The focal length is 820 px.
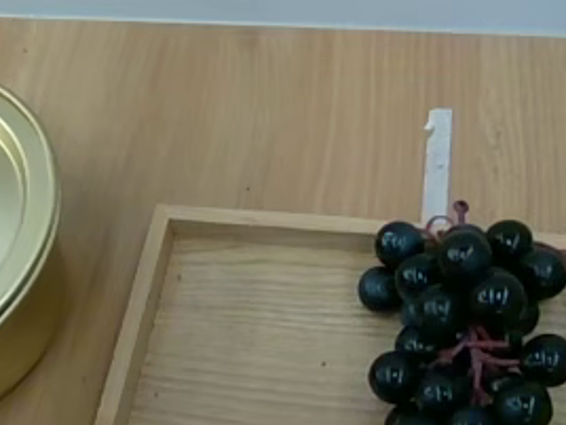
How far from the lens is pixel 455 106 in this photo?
44.5cm

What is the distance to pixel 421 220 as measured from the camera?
0.402 meters

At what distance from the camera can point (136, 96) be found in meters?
0.472

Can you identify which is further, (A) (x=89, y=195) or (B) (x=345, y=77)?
(B) (x=345, y=77)

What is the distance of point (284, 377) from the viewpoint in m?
0.350

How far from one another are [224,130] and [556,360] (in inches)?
8.78

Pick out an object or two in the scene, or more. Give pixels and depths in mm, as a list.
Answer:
- grapes (455,392): 299 mm

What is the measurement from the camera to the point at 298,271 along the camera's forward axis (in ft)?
1.252

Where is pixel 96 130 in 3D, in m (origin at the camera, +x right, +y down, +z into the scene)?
(-0.101, -0.043, 0.461)

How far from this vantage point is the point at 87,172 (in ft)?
1.452

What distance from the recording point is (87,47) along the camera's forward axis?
19.68 inches

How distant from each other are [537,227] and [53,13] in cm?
31.1

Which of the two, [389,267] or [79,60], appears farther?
[79,60]

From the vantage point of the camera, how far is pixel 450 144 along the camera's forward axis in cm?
42.9

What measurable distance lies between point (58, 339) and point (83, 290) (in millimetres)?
28

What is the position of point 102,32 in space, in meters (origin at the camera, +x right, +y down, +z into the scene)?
(-0.105, -0.104, 0.506)

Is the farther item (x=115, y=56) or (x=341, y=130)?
(x=115, y=56)

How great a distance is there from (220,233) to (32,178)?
0.090m
